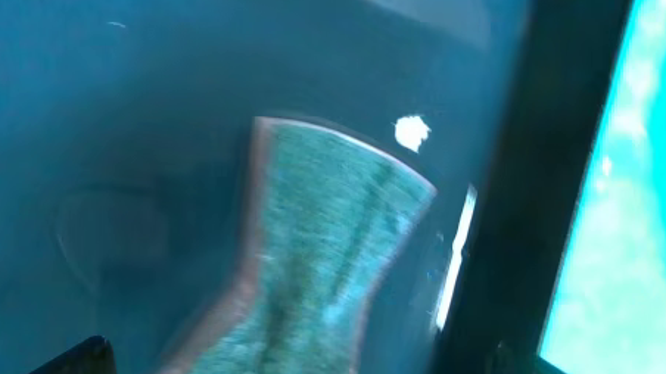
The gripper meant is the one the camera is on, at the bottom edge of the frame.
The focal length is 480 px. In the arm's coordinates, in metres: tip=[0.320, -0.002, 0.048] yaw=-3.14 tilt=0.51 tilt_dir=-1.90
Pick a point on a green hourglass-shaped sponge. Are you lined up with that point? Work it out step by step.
Green hourglass-shaped sponge: pixel (302, 281)
Spot straight below the gripper: (275, 318)
Offset right in the image ~ 0.007 m
Offset up in the image ~ 0.010 m
Image right, in the arm's axes = (cos(yaw), sin(yaw)) = (cos(-3.14), sin(-3.14)) = (-1.000, -0.002)
Image up, in the arm's axes = (-sin(yaw), cos(yaw)) = (0.002, -1.000)
Move = offset right * image right + offset up * image up = 0.007 * (-1.000, -0.002) + 0.010 * (0.002, -1.000) = (-0.007, -0.010) m
Goal = tip + move = (0.320, -0.002) + (-0.007, -0.010) = (0.313, -0.012) m
Length of the move = sqrt((-0.007)**2 + (-0.010)**2) = 0.012 m
Lined up (within 0.02 m)? 0.012 < 0.02, so yes
